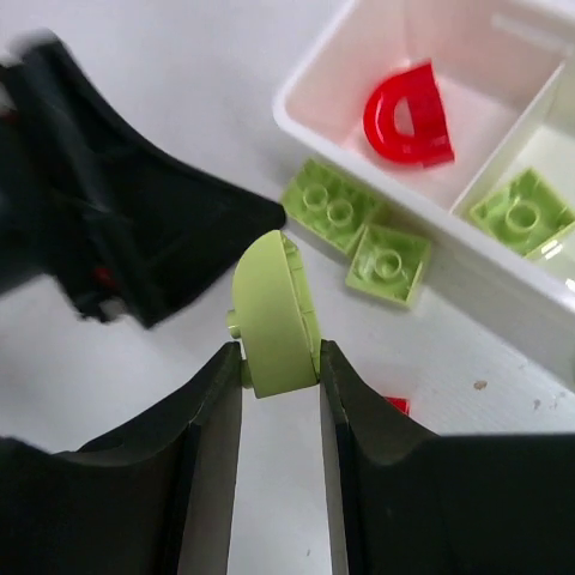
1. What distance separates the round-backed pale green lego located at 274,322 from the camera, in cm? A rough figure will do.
Around 14 centimeters.
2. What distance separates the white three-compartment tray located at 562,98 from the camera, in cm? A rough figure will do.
Around 21 centimeters.
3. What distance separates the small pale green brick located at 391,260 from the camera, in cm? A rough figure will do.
Around 23 centimeters.
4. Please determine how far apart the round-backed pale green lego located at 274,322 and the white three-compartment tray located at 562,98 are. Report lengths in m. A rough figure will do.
Looks like 0.17 meters.
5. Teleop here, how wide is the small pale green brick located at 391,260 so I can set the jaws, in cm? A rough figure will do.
It's about 3 centimeters across.
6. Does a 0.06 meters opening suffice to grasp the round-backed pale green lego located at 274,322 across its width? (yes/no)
Yes.
